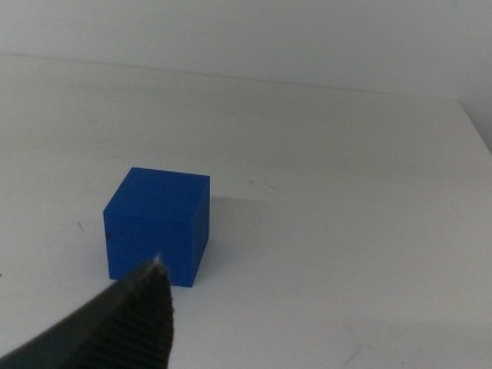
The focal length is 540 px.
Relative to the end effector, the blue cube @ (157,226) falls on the left.
